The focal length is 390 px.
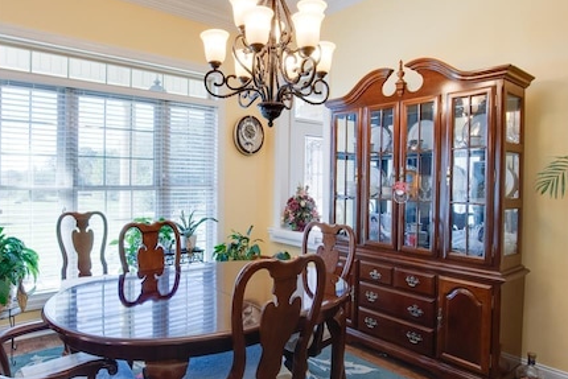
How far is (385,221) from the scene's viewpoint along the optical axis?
316cm

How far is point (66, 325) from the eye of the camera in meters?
1.48

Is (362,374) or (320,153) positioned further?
(320,153)

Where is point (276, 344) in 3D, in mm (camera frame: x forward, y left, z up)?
(1548, 36, -610)

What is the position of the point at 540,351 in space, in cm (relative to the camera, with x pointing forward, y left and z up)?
(281, -167, -107)

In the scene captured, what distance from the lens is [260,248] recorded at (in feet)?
15.2

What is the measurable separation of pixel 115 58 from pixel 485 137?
10.1 feet

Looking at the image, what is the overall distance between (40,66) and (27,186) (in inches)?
40.6

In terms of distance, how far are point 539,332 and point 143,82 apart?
12.4 ft

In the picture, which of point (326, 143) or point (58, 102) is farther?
point (326, 143)

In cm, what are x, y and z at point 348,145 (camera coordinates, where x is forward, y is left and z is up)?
(344, -53, 37)

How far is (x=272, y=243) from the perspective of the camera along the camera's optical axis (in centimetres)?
458

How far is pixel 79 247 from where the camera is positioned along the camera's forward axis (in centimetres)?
262

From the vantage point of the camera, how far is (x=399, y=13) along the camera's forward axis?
3562 mm

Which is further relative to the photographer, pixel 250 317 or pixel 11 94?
pixel 11 94

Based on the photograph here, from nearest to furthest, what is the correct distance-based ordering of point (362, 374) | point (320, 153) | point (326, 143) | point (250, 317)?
1. point (250, 317)
2. point (362, 374)
3. point (326, 143)
4. point (320, 153)

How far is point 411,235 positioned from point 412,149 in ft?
2.07

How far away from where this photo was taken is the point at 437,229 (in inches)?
111

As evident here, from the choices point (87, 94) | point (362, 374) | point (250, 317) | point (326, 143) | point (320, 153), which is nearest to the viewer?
point (250, 317)

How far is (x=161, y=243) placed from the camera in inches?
145

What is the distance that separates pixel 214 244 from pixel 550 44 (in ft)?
10.8

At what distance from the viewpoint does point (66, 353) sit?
2298 millimetres

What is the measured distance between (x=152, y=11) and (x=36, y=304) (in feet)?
9.48
